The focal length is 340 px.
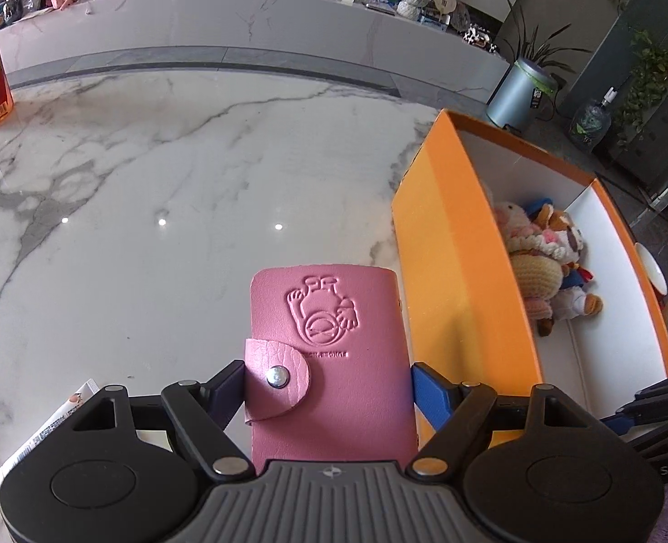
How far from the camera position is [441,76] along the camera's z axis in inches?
56.03

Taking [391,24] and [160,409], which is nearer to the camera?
[160,409]

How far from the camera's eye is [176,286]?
0.21 metres

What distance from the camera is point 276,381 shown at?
11.8 centimetres

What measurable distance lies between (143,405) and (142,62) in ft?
4.99

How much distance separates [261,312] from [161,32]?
161.0 centimetres

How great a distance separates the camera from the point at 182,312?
0.680ft

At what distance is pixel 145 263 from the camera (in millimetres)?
217

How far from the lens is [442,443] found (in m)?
0.07

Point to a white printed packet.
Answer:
[49,428]

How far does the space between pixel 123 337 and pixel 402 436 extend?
0.589ft

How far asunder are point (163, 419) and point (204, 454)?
29 mm

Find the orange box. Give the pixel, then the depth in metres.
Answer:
(458, 274), 0.192 metres

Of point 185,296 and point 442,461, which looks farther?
point 185,296

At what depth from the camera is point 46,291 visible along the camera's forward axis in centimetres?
18.2

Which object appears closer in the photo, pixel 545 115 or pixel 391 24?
pixel 391 24

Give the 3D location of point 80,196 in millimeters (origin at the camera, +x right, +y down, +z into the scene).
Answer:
(-221, -68, 230)

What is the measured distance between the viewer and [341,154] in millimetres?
335

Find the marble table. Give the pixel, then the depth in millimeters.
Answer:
[149, 187], 252 millimeters

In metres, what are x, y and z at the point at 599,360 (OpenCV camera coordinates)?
(0.259, 0.083, 0.246)
